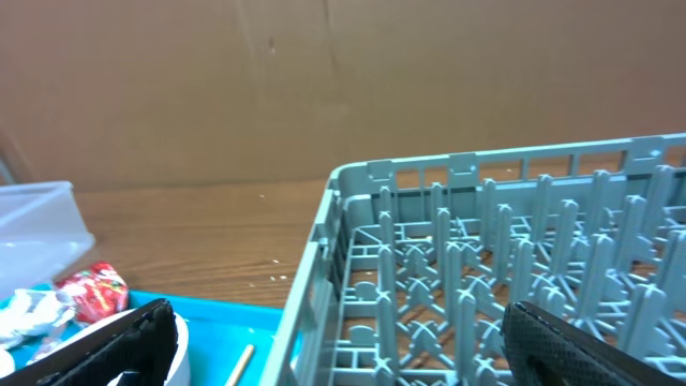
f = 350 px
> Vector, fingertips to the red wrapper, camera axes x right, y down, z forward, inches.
-10.8, 2.9, 11.5
